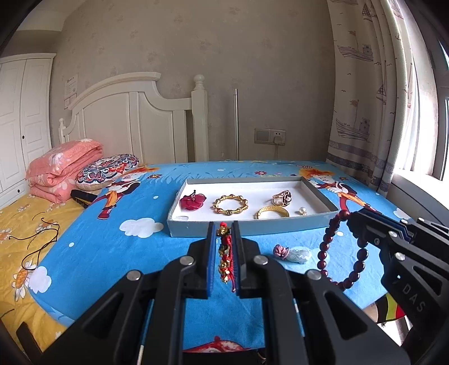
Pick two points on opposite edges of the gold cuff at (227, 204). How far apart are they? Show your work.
Physical span ≈ 7.2 cm
Endpoints: (212, 207), (247, 202)
Span in pixels = sqrt((247 - 212)^2 + (207 - 202)^2) = 35 px
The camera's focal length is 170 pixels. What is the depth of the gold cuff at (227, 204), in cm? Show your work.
Distance = focal length * physical span / span in pixels = 170 * 7.2 / 35 = 35.0 cm
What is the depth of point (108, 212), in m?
0.33
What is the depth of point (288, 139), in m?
0.92
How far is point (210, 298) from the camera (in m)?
0.17
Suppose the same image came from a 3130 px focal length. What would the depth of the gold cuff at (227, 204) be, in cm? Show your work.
Distance = focal length * physical span / span in pixels = 3130 * 7.2 / 35 = 643.9 cm
